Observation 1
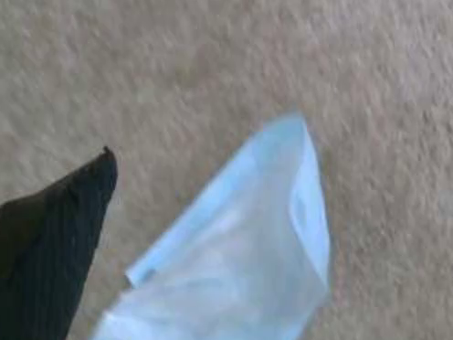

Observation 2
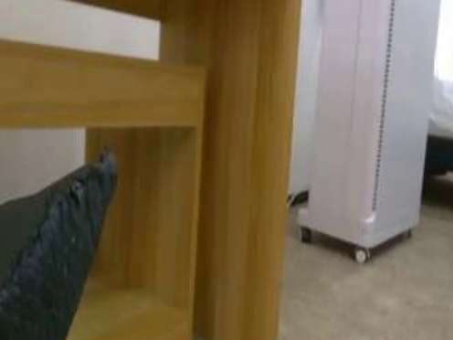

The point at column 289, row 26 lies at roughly 0.86 metres from the camera.
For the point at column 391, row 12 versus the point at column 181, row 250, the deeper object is the point at column 391, row 12.
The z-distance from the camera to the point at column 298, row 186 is 2.25 metres.
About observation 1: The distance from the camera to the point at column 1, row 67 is 0.23 metres.
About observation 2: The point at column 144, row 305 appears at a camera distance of 0.96 metres.
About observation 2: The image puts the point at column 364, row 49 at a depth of 1.52 metres.
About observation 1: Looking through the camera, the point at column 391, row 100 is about 0.23 metres away.
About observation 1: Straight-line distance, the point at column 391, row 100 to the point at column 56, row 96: 0.17 metres.
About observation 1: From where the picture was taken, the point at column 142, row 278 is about 0.22 metres away.
